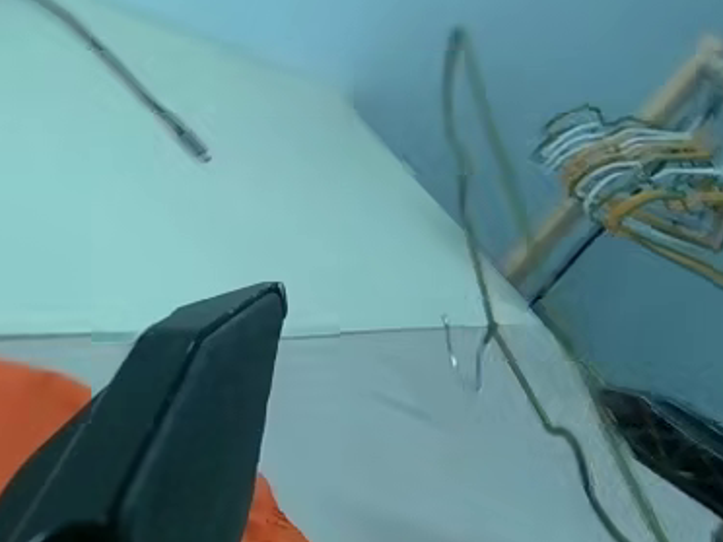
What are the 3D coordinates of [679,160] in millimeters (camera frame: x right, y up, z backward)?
(313, 110, -728)

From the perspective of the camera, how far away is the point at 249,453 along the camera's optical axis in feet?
0.310

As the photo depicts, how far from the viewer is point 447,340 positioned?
1.947ft

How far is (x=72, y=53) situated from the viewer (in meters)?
0.596

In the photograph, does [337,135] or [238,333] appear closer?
[238,333]

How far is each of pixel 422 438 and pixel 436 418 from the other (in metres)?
0.031

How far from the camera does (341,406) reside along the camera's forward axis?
434mm

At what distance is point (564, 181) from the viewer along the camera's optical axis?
0.708 m

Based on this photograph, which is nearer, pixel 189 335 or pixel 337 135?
pixel 189 335

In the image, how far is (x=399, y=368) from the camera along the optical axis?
510 mm

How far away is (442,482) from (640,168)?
41.3 cm

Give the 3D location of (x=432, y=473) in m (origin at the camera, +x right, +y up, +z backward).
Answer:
(0.041, -0.115, -0.436)

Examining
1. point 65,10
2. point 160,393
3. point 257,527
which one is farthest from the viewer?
point 65,10

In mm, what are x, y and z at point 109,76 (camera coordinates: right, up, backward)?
(-185, 145, -601)

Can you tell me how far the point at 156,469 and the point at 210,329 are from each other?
20mm

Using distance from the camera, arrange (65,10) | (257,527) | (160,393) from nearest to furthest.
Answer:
(160,393)
(257,527)
(65,10)

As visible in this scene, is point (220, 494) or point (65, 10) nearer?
point (220, 494)

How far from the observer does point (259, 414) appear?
0.323ft

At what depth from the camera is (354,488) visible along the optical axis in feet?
1.261

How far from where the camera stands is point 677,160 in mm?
727

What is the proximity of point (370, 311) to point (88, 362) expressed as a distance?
238 mm

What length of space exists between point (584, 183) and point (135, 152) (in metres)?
0.390
